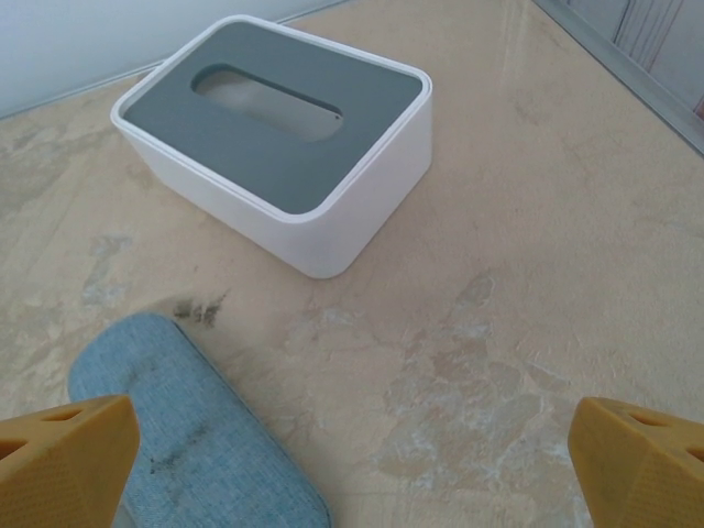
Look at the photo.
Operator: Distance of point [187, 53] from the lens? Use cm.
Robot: 29.7 centimeters
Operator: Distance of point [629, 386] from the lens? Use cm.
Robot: 20.1 centimeters
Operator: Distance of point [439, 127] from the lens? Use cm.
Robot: 30.5 centimeters
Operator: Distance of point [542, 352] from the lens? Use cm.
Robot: 21.6 centimeters
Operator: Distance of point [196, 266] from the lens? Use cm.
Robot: 27.7 centimeters
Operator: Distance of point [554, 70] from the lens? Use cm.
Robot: 31.6 centimeters
